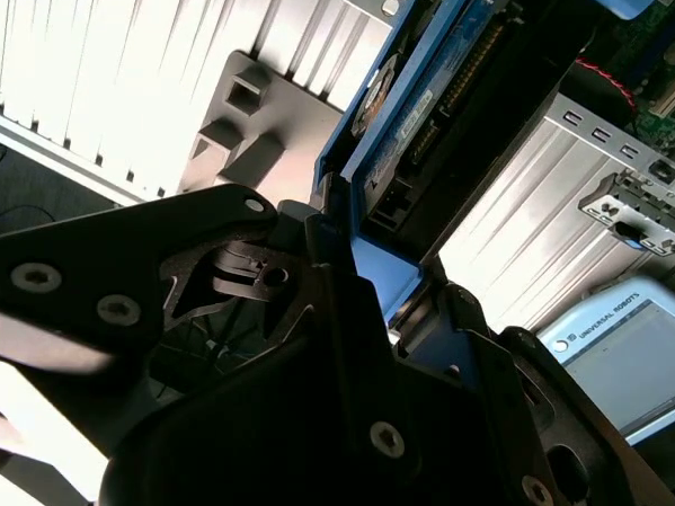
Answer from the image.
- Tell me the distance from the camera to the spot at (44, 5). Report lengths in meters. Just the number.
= 0.441
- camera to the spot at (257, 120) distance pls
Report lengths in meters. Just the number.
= 0.466
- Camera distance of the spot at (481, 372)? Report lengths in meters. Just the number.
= 0.094
